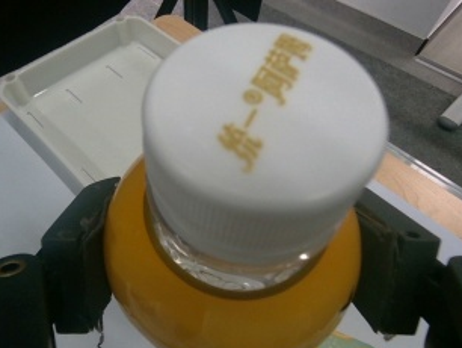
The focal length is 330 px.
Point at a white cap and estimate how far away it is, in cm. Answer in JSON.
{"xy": [266, 118], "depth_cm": 4.8}
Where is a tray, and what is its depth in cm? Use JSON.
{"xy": [73, 94], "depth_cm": 41.4}
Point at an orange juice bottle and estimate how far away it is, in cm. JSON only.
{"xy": [233, 215], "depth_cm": 4.5}
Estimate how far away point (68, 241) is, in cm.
6.8
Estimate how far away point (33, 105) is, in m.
0.404
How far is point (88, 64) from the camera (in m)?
0.440
